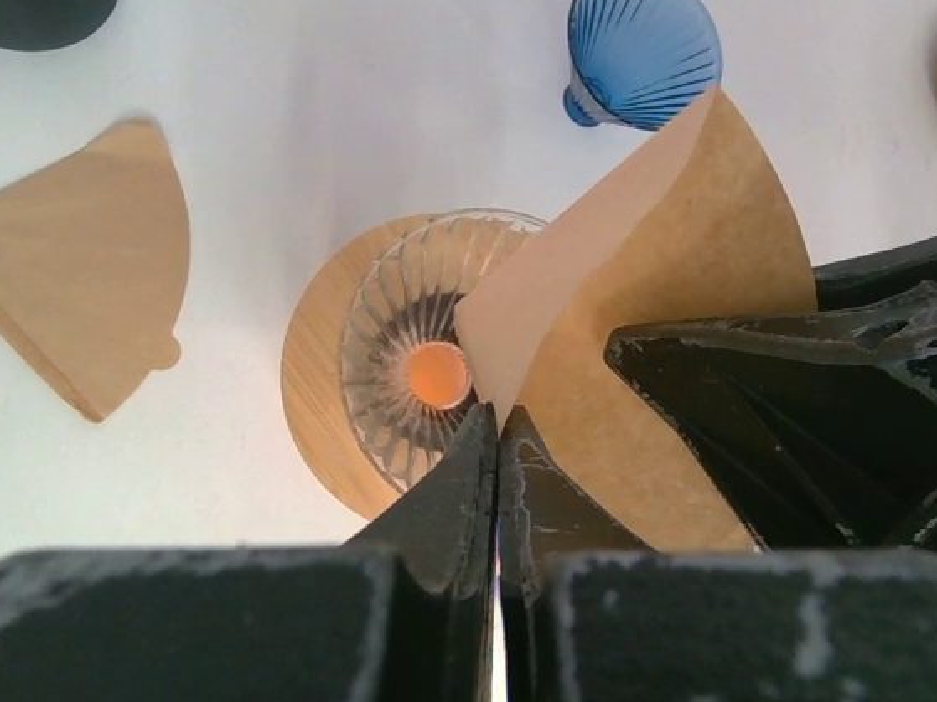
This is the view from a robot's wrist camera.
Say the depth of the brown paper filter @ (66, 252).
35.2 cm
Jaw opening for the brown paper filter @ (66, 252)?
10.7 cm
